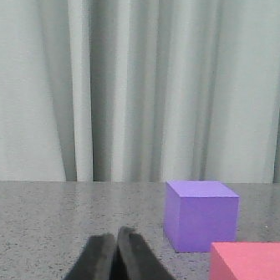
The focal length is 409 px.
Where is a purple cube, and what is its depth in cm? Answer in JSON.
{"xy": [201, 214], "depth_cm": 41.1}
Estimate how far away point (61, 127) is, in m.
0.670
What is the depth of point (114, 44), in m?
0.649
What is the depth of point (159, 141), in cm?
69.6
